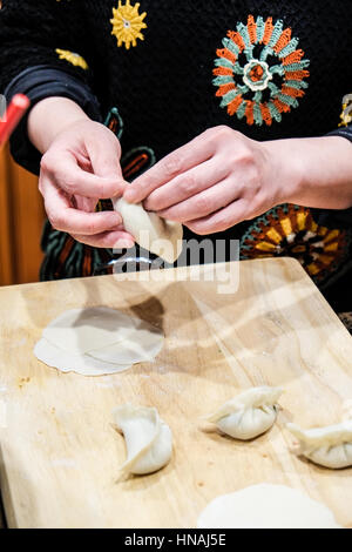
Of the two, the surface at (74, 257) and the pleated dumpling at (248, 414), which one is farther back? The surface at (74, 257)
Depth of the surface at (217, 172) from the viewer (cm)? Approx. 73.0 cm
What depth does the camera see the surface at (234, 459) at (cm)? Approx. 71.9 cm
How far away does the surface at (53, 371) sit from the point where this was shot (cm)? Approx. 79.3 cm
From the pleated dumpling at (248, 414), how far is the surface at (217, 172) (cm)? Approx. 16.7 cm
